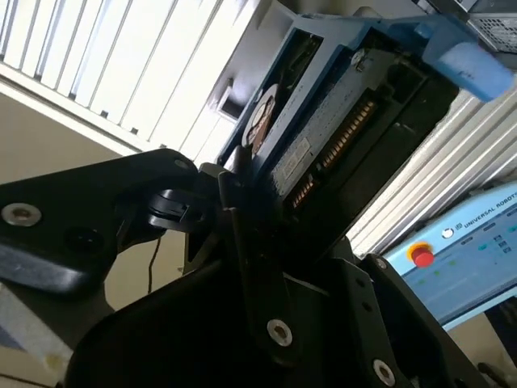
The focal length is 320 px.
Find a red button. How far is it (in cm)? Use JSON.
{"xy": [422, 256], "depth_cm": 46.2}
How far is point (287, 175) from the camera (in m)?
0.113
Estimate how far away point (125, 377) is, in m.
0.053
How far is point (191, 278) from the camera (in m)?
0.079
